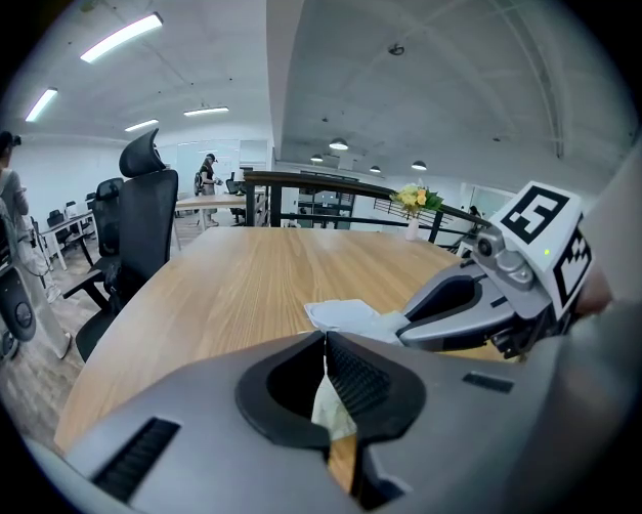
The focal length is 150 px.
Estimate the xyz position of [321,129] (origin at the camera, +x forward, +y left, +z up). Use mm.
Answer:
(4198, 12, 4160)

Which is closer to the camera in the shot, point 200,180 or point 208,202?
point 208,202

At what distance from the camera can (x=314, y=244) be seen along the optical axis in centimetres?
56.6

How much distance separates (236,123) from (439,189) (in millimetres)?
7127

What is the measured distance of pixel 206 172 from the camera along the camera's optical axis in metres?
2.56

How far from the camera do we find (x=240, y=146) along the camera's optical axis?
156.90 inches

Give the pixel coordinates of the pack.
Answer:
(331, 403)

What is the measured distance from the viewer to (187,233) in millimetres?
2795

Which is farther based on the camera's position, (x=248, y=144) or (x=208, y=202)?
(x=248, y=144)

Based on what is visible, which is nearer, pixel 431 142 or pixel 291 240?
pixel 291 240

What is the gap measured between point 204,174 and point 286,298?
3715mm

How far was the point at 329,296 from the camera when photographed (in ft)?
1.00

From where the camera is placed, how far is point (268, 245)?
511 mm

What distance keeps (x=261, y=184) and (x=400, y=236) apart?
0.84 meters

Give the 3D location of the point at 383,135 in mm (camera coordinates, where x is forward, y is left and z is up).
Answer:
(4062, -2020, 3962)

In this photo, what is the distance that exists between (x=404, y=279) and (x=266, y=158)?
5667 millimetres

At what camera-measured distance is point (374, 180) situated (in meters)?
6.38

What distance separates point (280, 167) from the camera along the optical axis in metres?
5.85
